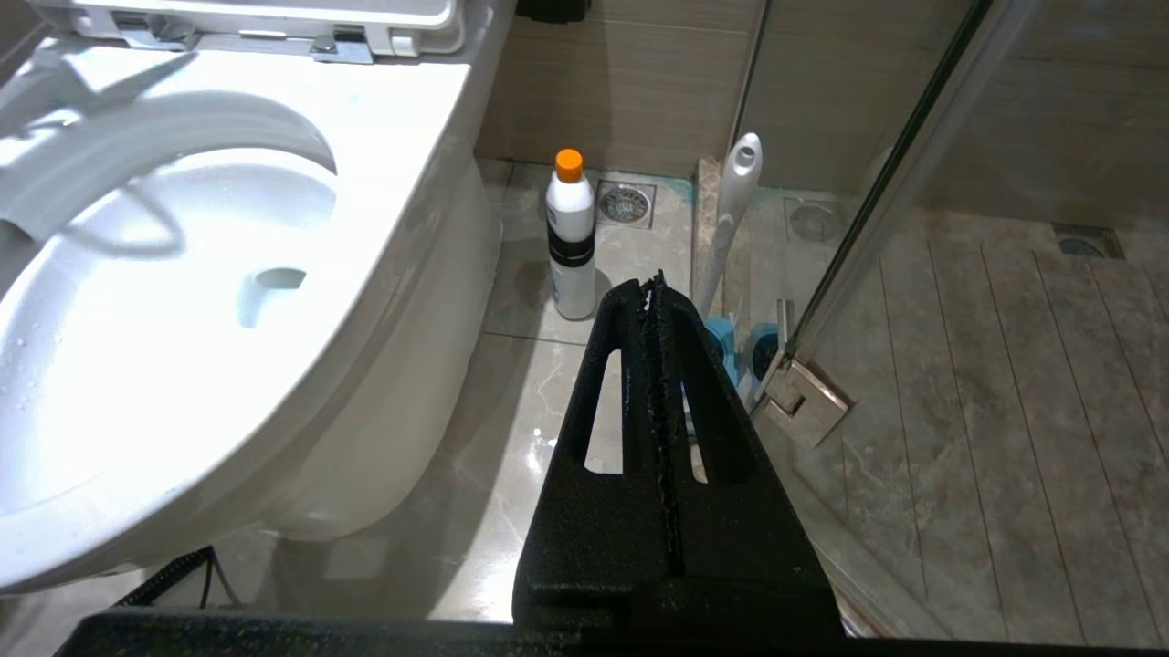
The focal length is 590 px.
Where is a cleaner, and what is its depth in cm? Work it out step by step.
Location: (571, 240)
Edge pixels: (547, 235), (594, 234)
Apparent size = √((594 − 547)² + (235 − 234)²) = 47 px
Physical size ≈ 6.1 cm
Depth = focal length × physical size / apparent size = 590 × 6.1 / 47 = 76.6 cm
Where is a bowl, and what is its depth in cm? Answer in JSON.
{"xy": [164, 300], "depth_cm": 59.3}
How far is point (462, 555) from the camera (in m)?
0.72
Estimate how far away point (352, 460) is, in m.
0.65
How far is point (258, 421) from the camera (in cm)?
36.7
